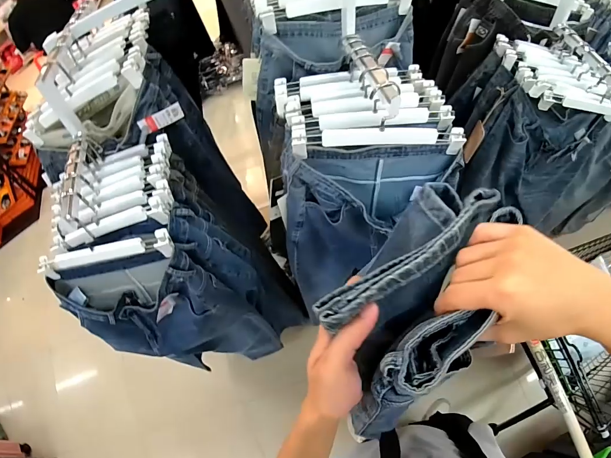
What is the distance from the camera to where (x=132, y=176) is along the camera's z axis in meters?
0.616

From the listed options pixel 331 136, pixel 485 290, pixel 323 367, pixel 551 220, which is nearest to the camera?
pixel 485 290

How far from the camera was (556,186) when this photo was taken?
96.2 cm

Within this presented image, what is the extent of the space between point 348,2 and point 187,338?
757 millimetres

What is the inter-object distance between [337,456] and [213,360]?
45.54 inches

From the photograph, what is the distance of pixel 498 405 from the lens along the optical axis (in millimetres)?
1334

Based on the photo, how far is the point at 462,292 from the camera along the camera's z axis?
230mm

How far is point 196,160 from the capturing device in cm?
77.2

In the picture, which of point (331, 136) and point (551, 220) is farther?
point (551, 220)

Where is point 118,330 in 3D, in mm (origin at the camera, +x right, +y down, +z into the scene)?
(-433, 211, 706)

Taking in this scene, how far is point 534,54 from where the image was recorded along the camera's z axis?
68.0 cm

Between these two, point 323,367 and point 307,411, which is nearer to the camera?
point 323,367

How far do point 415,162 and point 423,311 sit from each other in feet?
1.417

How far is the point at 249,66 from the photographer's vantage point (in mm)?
716

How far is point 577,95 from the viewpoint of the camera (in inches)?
23.84

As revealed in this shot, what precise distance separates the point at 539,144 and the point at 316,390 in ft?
3.182

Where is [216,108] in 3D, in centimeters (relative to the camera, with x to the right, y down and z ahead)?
(-68.3, -88.6, 248.7)

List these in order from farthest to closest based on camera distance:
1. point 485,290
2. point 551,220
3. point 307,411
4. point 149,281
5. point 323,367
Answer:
point 551,220 → point 149,281 → point 307,411 → point 323,367 → point 485,290

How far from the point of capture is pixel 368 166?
2.174 ft

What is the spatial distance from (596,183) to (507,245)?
1.372 meters

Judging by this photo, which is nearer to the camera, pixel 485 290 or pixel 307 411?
pixel 485 290

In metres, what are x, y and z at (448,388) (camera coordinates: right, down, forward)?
(0.675, 0.776, 1.507)

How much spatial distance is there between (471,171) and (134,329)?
3.311 ft
